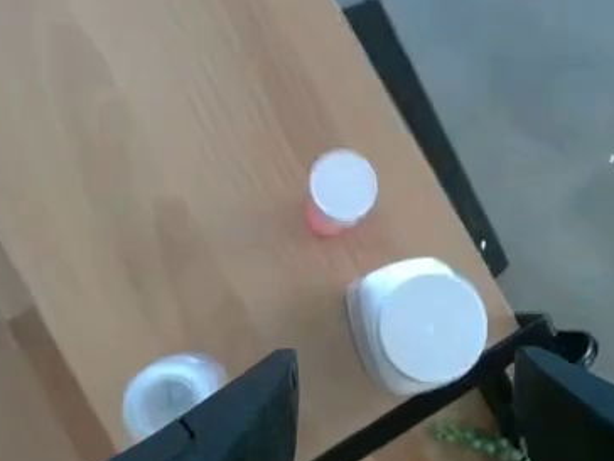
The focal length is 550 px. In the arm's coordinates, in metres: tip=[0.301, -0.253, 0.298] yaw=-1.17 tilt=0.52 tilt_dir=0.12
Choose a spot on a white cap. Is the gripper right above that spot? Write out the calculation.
White cap: pixel (339, 191)
Where the gripper would land: (335, 357)
Offset right in the picture: about -0.005 m
Offset up in the picture: about 0.063 m
Picture right, in the arm's axes = (cos(yaw), sin(yaw)) = (cos(-1.17), sin(-1.17)) = (0.390, -0.921)
Picture up, in the arm's axes = (-sin(yaw), cos(yaw)) = (0.921, 0.390)
Move = offset right * picture right + offset up * picture up = -0.005 * (0.390, -0.921) + 0.063 * (0.921, 0.390) = (0.056, 0.029) m
Goal = tip + move = (0.301, -0.253) + (0.056, 0.029) = (0.357, -0.224) m
Length of the move = sqrt(0.056^2 + 0.029^2) = 0.063 m
Lined up (within 0.02 m)? 0.063 >= 0.02, so no
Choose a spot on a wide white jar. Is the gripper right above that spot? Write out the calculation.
Wide white jar: pixel (415, 325)
Where the gripper would land: (335, 357)
Offset right in the picture: about 0.018 m
Offset up in the picture: about 0.012 m
Picture right, in the arm's axes = (cos(yaw), sin(yaw)) = (cos(-1.17), sin(-1.17)) = (0.390, -0.921)
Picture up, in the arm's axes = (-sin(yaw), cos(yaw)) = (0.921, 0.390)
Move = offset right * picture right + offset up * picture up = 0.018 * (0.390, -0.921) + 0.012 * (0.921, 0.390) = (0.018, -0.012) m
Goal = tip + move = (0.301, -0.253) + (0.018, -0.012) = (0.319, -0.265) m
Length of the move = sqrt(0.018^2 + (-0.012)^2) = 0.022 m
Lined up (within 0.02 m)? 0.022 >= 0.02, so no
